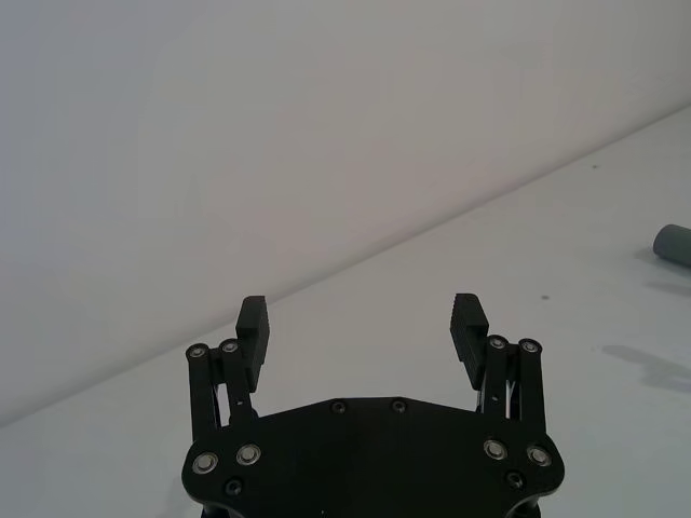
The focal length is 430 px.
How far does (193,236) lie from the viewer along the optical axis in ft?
1.370

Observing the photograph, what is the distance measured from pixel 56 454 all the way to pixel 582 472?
40.2cm

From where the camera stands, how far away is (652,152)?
0.583m

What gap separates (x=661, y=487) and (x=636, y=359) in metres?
0.095

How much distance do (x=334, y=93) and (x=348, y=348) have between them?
245 millimetres

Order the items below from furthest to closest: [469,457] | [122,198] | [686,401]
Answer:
[122,198]
[686,401]
[469,457]

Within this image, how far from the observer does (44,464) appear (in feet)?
1.161

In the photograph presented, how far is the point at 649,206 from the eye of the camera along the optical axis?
0.471 meters

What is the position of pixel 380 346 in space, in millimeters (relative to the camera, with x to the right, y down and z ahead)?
(31, 74, 366)

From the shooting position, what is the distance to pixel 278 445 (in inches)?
4.10

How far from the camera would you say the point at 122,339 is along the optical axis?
0.431m

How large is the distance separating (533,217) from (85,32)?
46.8 cm

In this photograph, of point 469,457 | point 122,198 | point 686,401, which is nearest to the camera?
point 469,457

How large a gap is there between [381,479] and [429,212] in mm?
467

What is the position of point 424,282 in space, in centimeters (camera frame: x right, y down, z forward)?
(8.1, 2.2, 43.1)

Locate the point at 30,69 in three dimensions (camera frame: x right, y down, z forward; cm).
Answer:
(-23.0, -14.0, 30.8)

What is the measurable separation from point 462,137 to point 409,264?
0.570 ft

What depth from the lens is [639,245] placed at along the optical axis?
417 millimetres

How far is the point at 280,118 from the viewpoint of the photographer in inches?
15.91

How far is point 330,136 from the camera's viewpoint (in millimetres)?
436

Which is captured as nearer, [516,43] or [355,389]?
[355,389]

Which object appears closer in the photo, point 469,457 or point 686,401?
point 469,457

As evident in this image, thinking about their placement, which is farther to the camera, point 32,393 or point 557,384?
point 32,393
